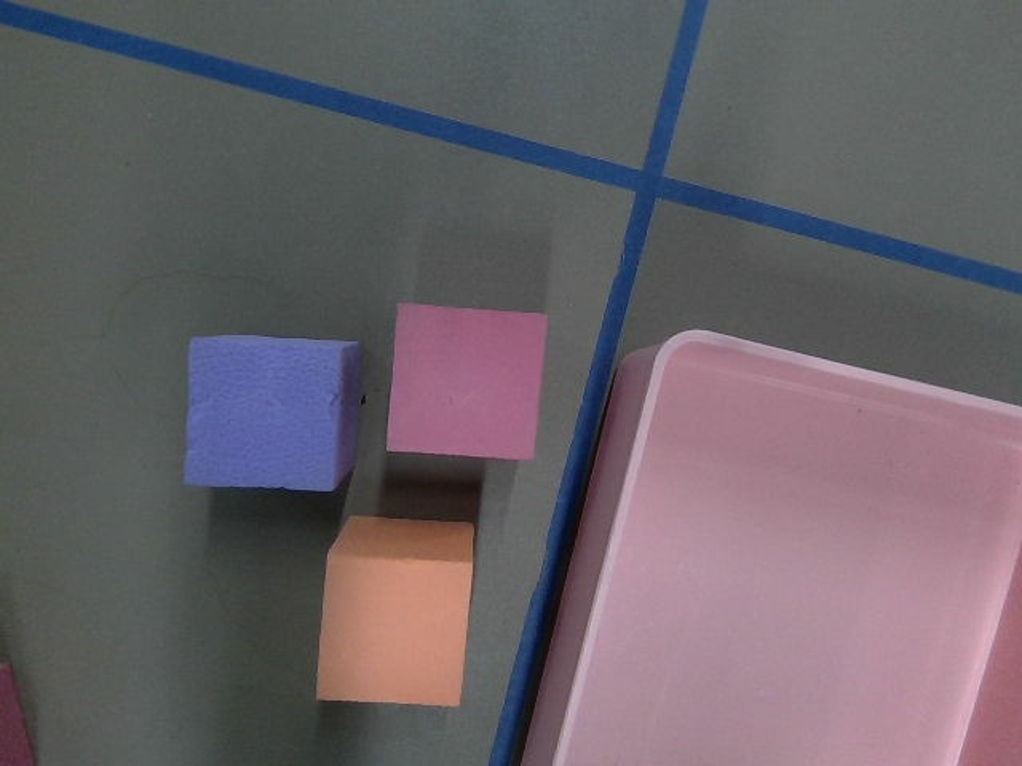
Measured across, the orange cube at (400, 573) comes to 58 millimetres.
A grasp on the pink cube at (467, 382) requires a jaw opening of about 59 millimetres.
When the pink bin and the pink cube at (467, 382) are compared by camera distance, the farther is the pink bin.
